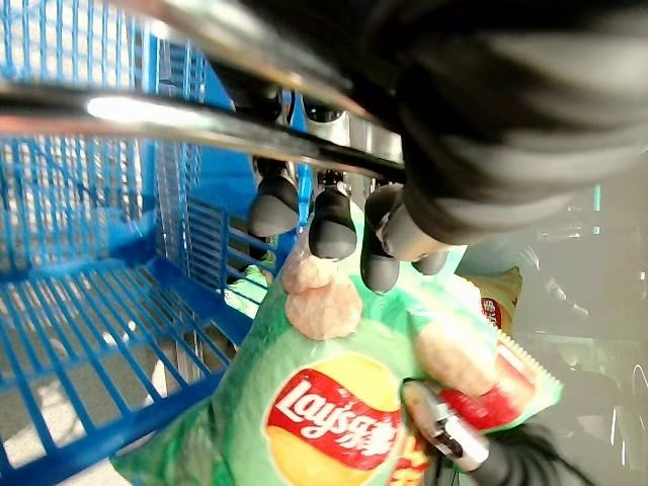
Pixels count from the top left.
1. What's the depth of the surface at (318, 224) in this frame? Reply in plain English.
The depth of the surface at (318, 224) is 12.5 cm.
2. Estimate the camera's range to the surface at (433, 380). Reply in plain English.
The camera sees the surface at (433, 380) at a depth of 18.5 cm.
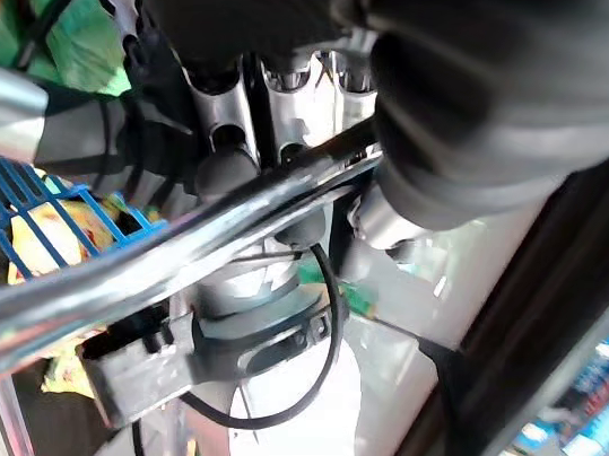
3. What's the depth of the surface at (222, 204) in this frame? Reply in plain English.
The depth of the surface at (222, 204) is 9.0 cm.
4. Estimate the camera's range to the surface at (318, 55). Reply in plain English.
The camera sees the surface at (318, 55) at a depth of 11.0 cm.
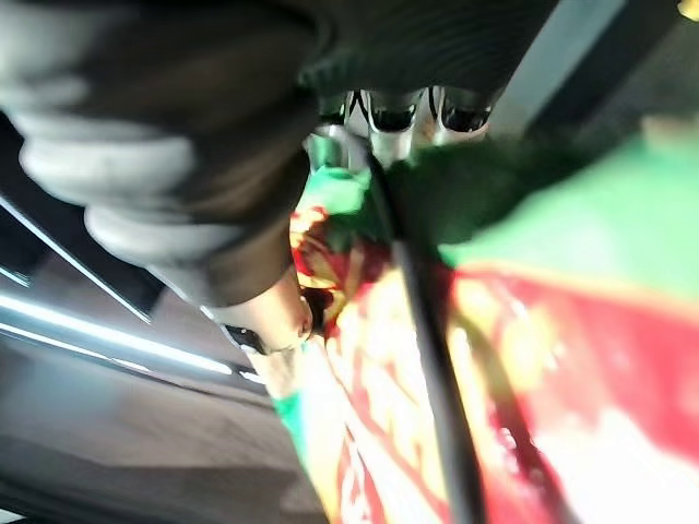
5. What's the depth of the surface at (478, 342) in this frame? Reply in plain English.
The depth of the surface at (478, 342) is 8.6 cm.
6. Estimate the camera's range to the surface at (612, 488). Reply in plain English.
The camera sees the surface at (612, 488) at a depth of 6.6 cm.
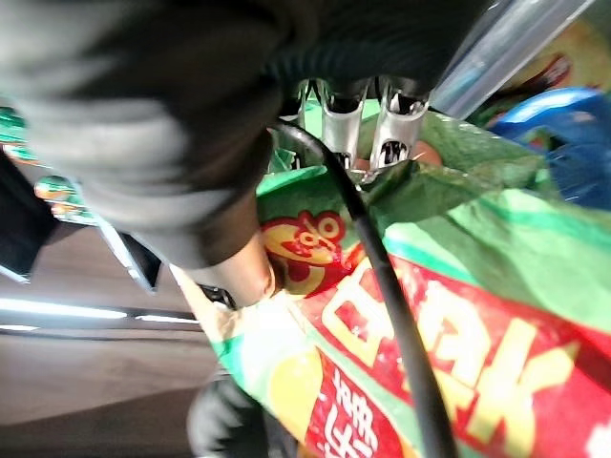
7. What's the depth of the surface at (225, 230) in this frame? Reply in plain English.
The depth of the surface at (225, 230) is 8.0 cm.
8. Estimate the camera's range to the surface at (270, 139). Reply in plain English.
The camera sees the surface at (270, 139) at a depth of 7.4 cm.
